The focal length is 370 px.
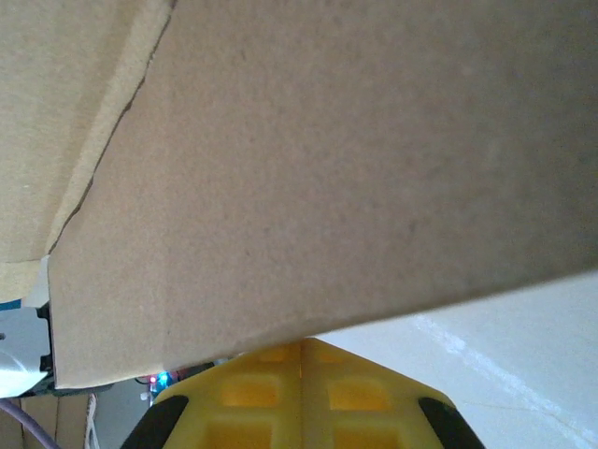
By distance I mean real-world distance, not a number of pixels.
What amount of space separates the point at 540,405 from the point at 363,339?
9.4cm

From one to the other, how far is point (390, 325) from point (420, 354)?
22 mm

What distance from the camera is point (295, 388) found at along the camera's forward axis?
6.6 cm

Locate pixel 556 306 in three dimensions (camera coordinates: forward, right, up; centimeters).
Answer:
(15.0, 10.7, -3.4)

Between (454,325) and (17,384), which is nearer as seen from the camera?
(454,325)

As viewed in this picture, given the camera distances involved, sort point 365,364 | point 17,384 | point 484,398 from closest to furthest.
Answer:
point 365,364 → point 484,398 → point 17,384

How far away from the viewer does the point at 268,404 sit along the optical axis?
71 mm

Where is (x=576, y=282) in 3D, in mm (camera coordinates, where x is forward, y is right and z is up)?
(145, 112, -23)

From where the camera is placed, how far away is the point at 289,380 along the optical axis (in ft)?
0.228

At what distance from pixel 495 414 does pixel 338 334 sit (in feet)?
0.321

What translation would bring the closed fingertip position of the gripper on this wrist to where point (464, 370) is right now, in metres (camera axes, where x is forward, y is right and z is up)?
(0.084, 0.081, -0.038)

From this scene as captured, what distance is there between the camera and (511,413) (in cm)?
16.2

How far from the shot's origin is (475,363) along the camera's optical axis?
0.572 feet

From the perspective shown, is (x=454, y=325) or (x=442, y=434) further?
(x=454, y=325)

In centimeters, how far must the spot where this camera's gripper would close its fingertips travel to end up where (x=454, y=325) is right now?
11.8

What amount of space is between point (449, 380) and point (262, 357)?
0.474 ft

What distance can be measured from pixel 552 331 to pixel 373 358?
3.83 inches

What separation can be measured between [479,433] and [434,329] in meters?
0.050

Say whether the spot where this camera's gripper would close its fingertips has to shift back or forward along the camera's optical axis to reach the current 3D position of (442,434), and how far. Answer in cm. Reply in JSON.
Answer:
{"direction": "back", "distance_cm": 4.0}

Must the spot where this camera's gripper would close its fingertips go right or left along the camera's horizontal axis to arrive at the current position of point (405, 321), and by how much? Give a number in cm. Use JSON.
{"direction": "right", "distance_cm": 5.8}

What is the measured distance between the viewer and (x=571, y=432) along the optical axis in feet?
0.480

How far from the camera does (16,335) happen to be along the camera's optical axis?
0.305 metres

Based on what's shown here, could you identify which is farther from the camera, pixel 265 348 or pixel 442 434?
pixel 265 348

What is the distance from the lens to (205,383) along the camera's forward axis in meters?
0.068

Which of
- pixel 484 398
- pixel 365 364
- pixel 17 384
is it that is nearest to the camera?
pixel 365 364

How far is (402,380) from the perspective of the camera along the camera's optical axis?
69mm

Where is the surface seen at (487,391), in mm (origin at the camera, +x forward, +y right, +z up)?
(170, 89, -78)
